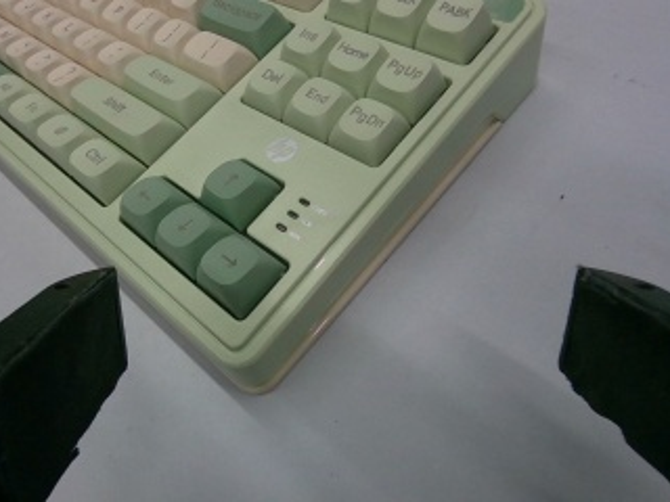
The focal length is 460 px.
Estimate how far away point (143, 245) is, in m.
0.132
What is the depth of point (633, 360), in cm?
7.1
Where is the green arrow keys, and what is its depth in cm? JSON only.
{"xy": [202, 229], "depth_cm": 12.3}
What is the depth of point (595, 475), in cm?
10.2
